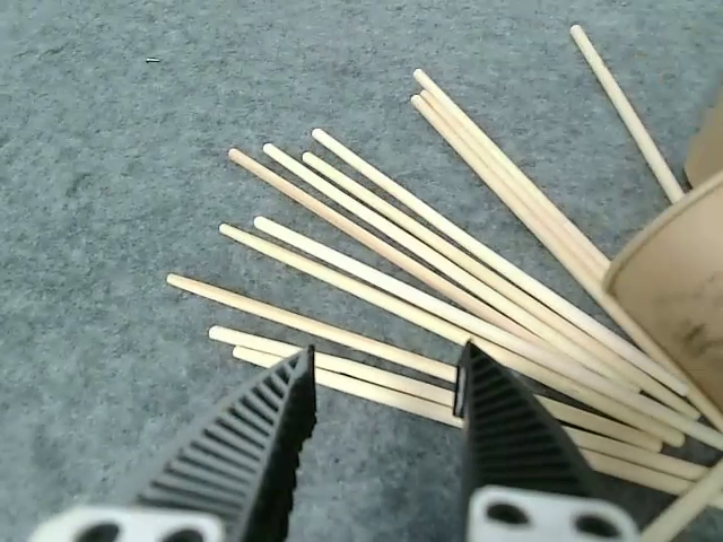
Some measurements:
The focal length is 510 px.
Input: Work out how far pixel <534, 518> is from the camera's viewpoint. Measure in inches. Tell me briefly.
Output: Maybe 2.8 in.
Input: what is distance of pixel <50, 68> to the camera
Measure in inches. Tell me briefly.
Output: Approximately 12.4 in.
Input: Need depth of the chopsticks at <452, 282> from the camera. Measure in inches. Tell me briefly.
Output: 7.9 in from the camera.
